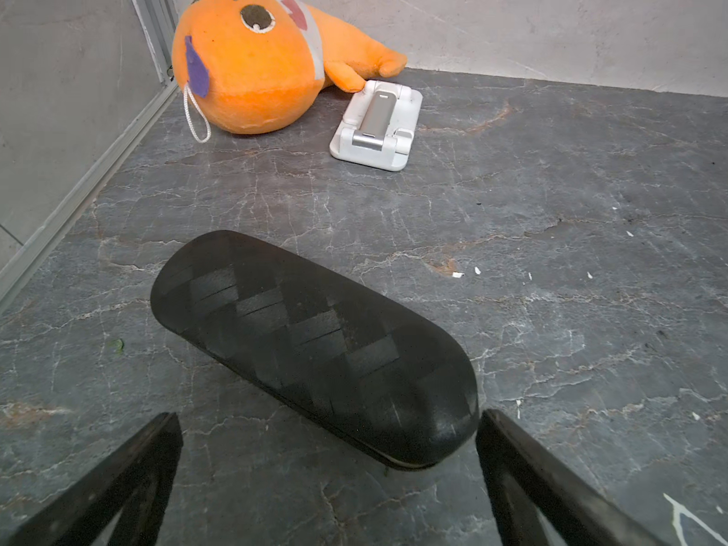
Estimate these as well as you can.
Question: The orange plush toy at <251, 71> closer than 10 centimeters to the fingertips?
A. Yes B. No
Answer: B

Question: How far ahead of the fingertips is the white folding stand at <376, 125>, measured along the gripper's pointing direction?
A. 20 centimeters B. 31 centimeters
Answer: A

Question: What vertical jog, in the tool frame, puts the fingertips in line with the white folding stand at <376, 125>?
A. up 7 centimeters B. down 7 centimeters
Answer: A

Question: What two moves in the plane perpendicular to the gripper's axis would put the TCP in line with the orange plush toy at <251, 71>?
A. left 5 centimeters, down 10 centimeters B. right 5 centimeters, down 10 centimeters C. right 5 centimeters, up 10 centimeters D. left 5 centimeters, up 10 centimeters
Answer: D

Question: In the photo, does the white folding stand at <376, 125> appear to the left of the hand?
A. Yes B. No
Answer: B

